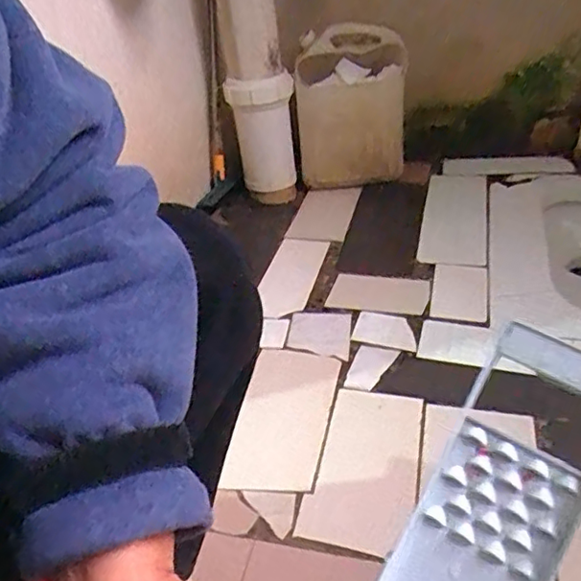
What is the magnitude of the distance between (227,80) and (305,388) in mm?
653

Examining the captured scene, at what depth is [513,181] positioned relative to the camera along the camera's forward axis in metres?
1.275

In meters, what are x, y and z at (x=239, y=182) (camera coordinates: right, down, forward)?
(-0.110, -0.232, 1.272)

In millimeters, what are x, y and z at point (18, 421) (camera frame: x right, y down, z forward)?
(-116, 56, 252)

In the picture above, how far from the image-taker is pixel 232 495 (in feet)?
2.206

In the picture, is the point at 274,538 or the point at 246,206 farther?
the point at 246,206

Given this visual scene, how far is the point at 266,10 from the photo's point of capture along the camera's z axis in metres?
1.099

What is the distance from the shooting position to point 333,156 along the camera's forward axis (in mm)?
1222

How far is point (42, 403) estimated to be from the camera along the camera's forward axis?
0.252 meters

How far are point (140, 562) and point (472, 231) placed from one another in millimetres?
1028

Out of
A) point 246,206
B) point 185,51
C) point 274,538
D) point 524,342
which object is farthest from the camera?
point 246,206

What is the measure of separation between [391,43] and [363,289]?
47.2 cm

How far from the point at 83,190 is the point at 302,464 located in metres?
0.516

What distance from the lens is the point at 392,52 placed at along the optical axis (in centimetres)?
117.0

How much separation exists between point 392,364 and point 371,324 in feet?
0.370

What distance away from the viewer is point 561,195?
123.2 centimetres

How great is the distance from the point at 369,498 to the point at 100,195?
1.667 ft

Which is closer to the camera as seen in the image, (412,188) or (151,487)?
(151,487)

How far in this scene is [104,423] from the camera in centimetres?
25.6

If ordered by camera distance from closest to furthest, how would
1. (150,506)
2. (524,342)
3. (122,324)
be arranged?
(150,506) < (122,324) < (524,342)

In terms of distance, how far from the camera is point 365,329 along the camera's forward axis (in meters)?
0.949

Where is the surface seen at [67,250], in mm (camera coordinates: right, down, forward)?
(-105, -19, 279)

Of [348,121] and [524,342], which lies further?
[348,121]
